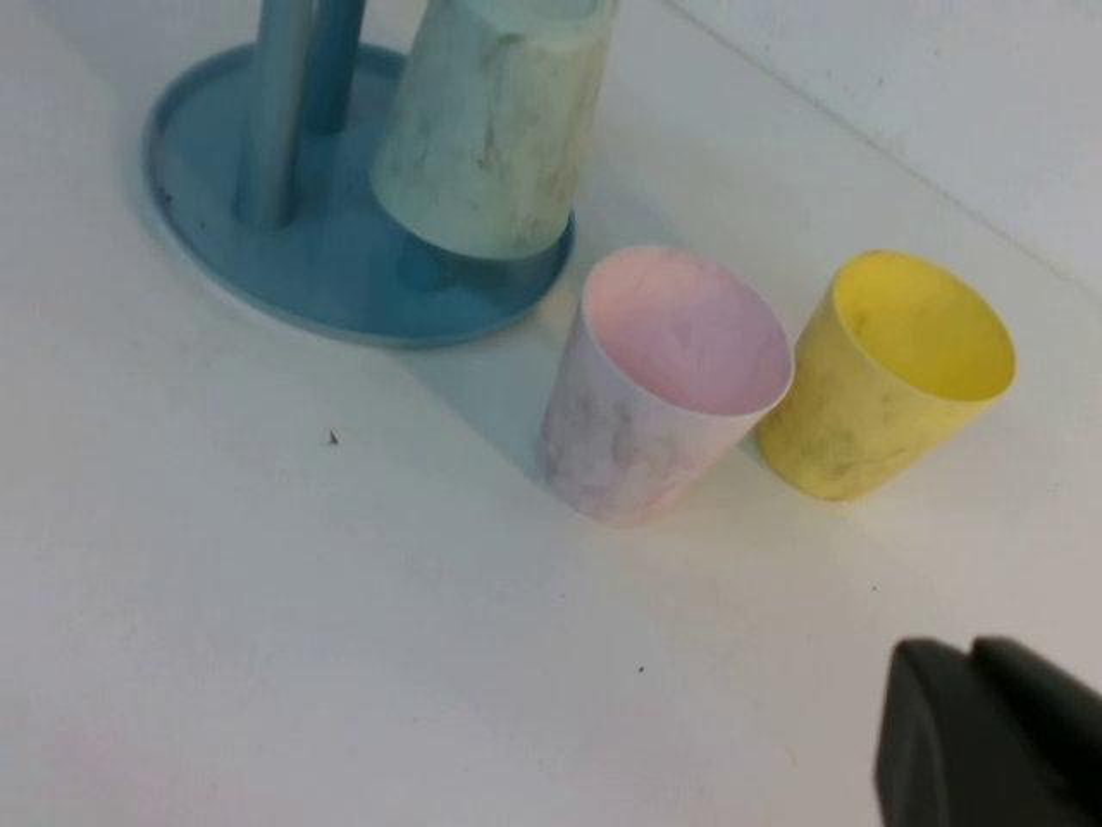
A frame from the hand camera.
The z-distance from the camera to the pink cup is thirty-four centimetres.
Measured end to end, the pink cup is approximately ten centimetres.
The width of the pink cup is seven centimetres.
